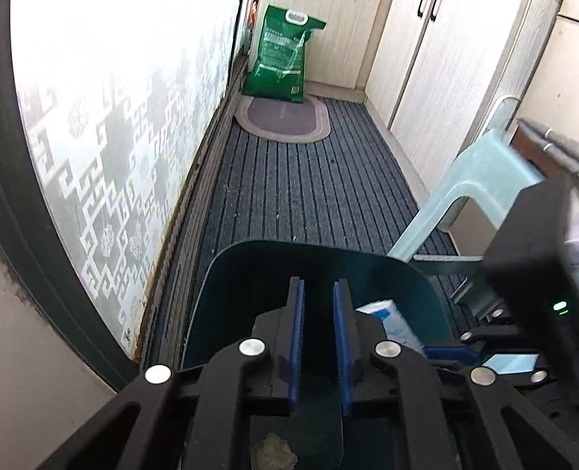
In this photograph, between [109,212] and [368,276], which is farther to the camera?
[368,276]

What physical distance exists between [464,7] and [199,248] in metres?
0.92

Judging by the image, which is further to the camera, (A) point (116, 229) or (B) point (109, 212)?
(A) point (116, 229)

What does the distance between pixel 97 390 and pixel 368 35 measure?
1514 mm

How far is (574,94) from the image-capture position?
354mm

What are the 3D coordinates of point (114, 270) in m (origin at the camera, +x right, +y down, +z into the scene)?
(-0.170, 0.037, 0.268)

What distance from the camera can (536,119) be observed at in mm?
469

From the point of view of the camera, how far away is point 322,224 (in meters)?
0.76

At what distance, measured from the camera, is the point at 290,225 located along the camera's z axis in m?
0.74

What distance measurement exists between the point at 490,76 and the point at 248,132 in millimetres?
770

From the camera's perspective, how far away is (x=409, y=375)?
6.8cm

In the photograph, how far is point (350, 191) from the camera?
88.2 centimetres

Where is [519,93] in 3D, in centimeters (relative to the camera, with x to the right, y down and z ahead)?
(52.2, -31.8, 51.5)

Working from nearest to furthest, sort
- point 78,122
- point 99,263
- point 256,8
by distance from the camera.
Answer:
point 78,122, point 99,263, point 256,8

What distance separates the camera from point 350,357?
0.08m

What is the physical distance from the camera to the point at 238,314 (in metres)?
0.35

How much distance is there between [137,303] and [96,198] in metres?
0.17

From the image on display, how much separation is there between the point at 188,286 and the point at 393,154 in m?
0.89

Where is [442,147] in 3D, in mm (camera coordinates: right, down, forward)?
(406, -228, 737)

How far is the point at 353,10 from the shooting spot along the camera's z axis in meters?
1.09

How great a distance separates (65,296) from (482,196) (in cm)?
35.5

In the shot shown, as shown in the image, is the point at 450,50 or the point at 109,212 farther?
the point at 450,50

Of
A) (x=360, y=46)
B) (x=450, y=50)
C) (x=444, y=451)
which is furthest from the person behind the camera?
(x=360, y=46)
